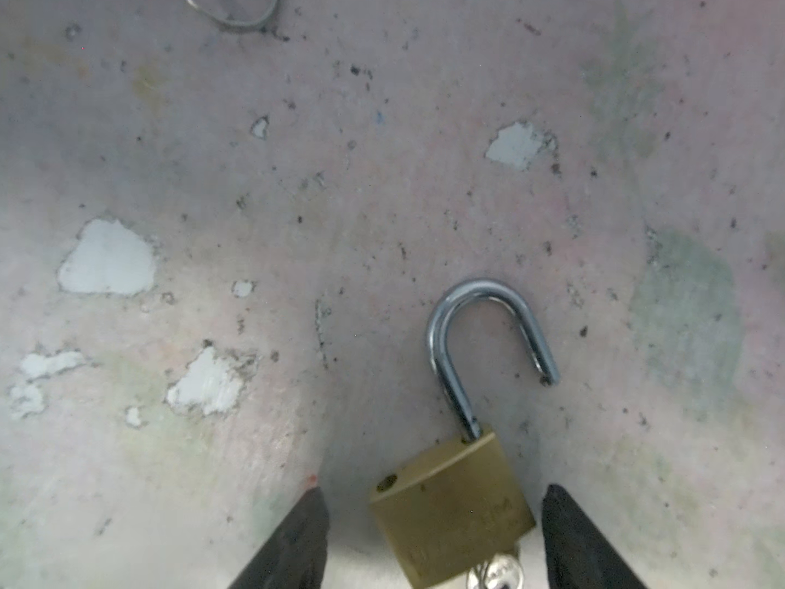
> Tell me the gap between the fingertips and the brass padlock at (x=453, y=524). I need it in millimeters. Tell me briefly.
The distance separating the brass padlock at (x=453, y=524) from the fingertips is 8 millimeters.
